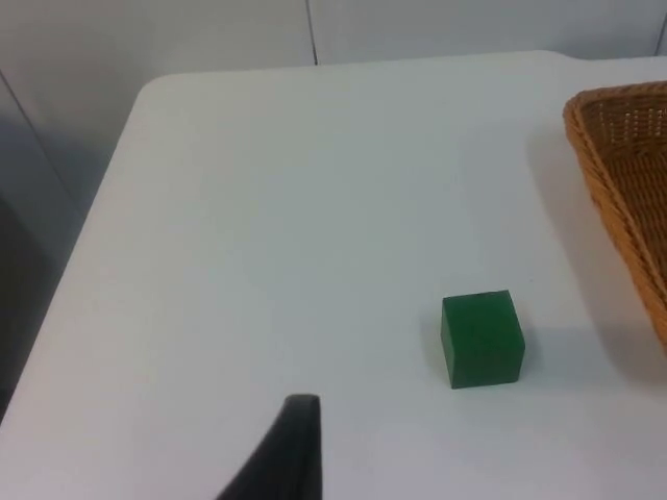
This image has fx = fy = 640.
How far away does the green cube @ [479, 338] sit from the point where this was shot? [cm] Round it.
44
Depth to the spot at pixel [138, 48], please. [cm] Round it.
76
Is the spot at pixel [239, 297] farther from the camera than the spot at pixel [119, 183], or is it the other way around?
spot at pixel [119, 183]
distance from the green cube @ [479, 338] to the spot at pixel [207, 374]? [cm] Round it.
21
